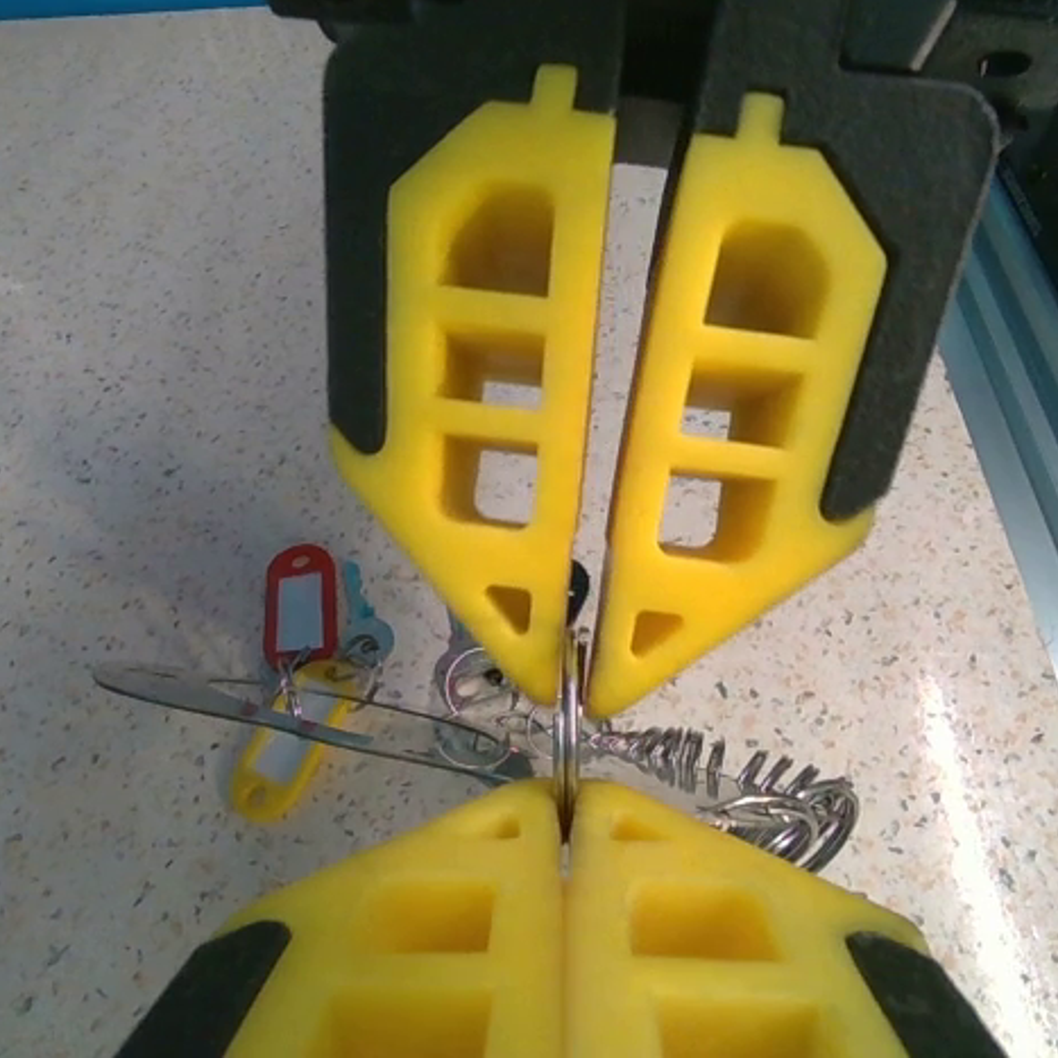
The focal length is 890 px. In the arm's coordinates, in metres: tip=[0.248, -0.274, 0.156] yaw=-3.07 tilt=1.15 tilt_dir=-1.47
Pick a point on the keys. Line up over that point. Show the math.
Keys: pixel (300, 606)
Spot straight below the gripper: (607, 1045)
Offset right in the picture ≈ -0.094 m
Offset up in the picture ≈ 0.118 m
Picture right, in the arm's axes = (cos(yaw), sin(yaw)) = (cos(-3.07), sin(-3.07)) = (-0.997, -0.072)
Picture up, in the arm's axes = (-sin(yaw), cos(yaw)) = (0.072, -0.997)
Move = offset right * picture right + offset up * picture up = -0.094 * (-0.997, -0.072) + 0.118 * (0.072, -0.997) = (0.102, -0.111) m
Target = tip + move = (0.248, -0.274) + (0.102, -0.111) = (0.350, -0.385) m
Length of the move = sqrt(0.102^2 + (-0.111)^2) = 0.151 m
Lined up already (within 0.02 m)? 0.151 >= 0.02, so no
